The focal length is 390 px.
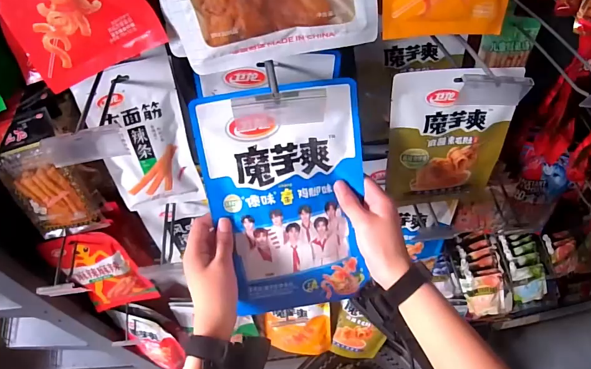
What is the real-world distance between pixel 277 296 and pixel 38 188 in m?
0.401

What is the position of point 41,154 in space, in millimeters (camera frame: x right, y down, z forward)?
(-358, -63, 464)

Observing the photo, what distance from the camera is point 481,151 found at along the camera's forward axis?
493mm

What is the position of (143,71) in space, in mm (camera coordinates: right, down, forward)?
(-185, -149, 441)

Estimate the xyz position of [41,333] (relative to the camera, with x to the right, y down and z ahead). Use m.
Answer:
(-0.897, 0.471, 1.055)

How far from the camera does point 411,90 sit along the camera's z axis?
1.342 feet

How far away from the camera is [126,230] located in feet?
2.393

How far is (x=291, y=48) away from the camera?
0.353m

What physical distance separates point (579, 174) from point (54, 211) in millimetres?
971

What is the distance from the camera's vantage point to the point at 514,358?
1.339 m

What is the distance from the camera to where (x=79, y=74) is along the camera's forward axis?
1.165 feet

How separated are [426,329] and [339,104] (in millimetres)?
252

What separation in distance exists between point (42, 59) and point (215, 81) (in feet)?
0.681

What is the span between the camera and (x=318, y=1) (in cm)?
31.7

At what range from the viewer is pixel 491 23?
368mm

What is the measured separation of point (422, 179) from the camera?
1.723ft
